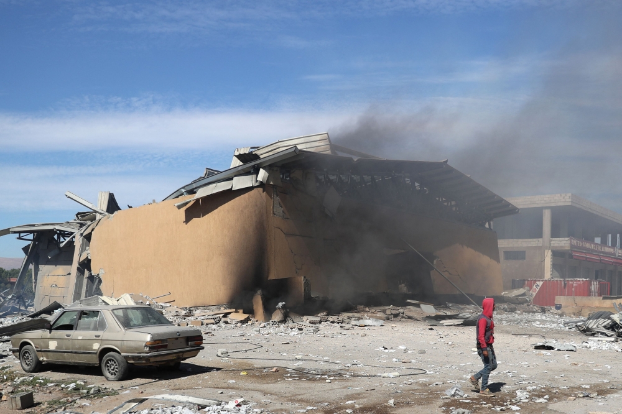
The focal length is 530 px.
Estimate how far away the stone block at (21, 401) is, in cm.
691.0
